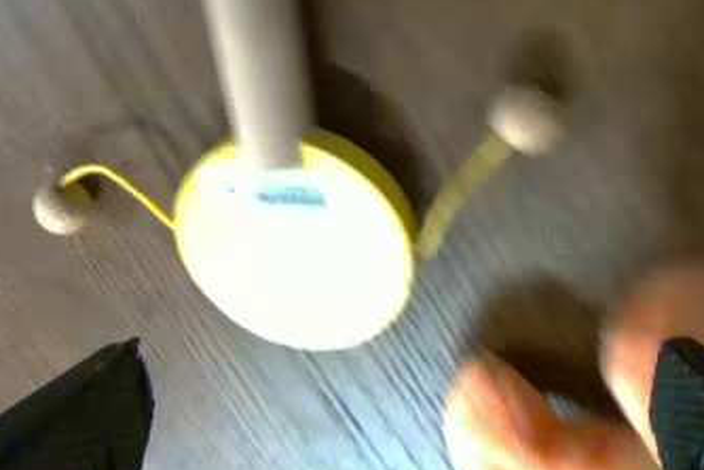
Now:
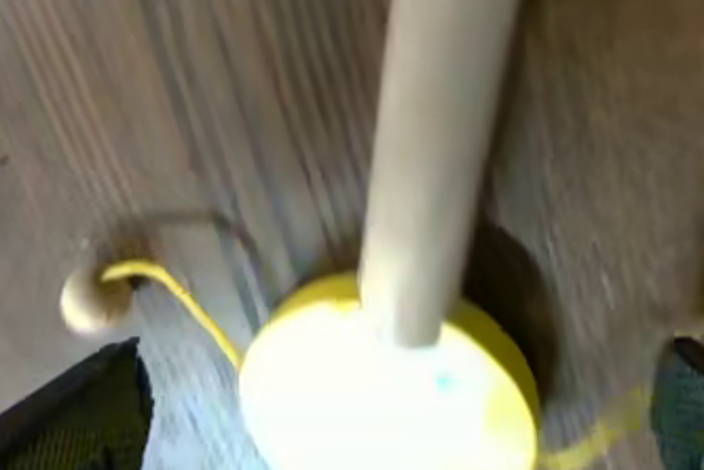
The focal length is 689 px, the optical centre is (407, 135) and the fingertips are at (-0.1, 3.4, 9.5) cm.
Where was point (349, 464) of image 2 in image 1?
[275, 293]
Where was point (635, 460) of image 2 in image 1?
[502, 239]
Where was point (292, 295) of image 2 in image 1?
[198, 159]
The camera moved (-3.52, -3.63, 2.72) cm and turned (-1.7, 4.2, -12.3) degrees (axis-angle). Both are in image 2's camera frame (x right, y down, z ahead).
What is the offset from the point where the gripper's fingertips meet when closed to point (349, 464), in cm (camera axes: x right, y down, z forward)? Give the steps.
Same point in image 1: (275, 293)
Lens distortion: small
With the camera's turn undone = (275, 293) rotated by (1.7, -4.2, 12.3) degrees = (194, 237)
Disparity in y = 237 − 464 = -227 px
Pixels from centre = 237 − 135 = 102 px
Depth = (focal length × move down − pixels from centre × move ahead) ÷ disparity = (689 × (-3.63) − 102 × 2.72) ÷ (-227) = (-2501.07 − 277.44) ÷ (-227) = -2778.51 ÷ (-227) = 12.2 cm
Right of the camera = (x − centre x) × depth ÷ focal length = (349 − 407) × 12.2 ÷ 689 = -1.0 cm
Down from the camera = (y − centre y) × depth ÷ focal length = (464 − 135) × 12.2 ÷ 689 = 5.8 cm
From the fingertips = (right, down, depth) − fingertips = (-1.0, 5.8, 12.2) − (-0.1, 3.4, 9.5) = (-0.9, 2.4, 2.7) cm
Between the fingers? no
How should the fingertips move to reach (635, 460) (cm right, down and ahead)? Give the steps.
Same point in image 1: (502, 239)
Lens distortion: small
With the camera's turn undone = (502, 239) rotated by (1.7, -4.2, 12.3) degrees = (429, 230)
Disparity in y = 230 − 460 = -230 px
Pixels from centre = 230 − 135 = 95 px
Depth = (focal length × move down − pixels from centre × move ahead) ÷ disparity = (689 × (-3.63) − 95 × 2.72) ÷ (-230) = (-2501.07 − 258.4) ÷ (-230) = -2759.47 ÷ (-230) = 12.0 cm
Right of the camera = (x − centre x) × depth ÷ focal length = (635 − 407) × 12.0 ÷ 689 = 4.0 cm
Down from the camera = (y − centre y) × depth ÷ focal length = (460 − 135) × 12.0 ÷ 689 = 5.7 cm
From the fingertips = (right, down, depth) − fingertips = (4.0, 5.7, 12.0) − (-0.1, 3.4, 9.5) = (4.1, 2.3, 2.5) cm
Between the fingers? no
